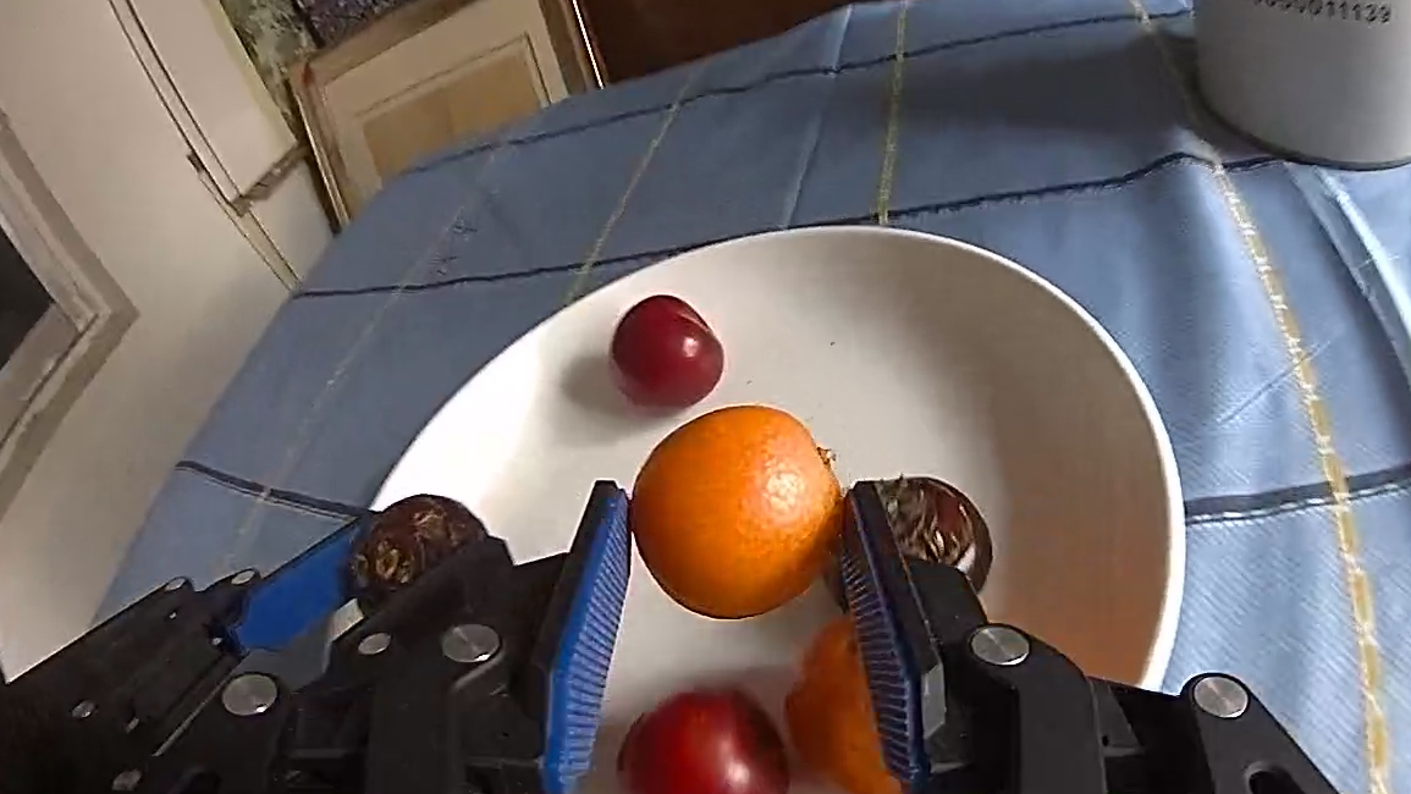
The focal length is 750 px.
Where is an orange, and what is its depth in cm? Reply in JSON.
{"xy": [736, 503], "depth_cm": 11.4}
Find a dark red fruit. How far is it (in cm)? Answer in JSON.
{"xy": [703, 762], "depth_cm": 13.8}
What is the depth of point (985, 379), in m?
0.227
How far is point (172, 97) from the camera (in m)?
1.040
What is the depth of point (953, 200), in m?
0.326
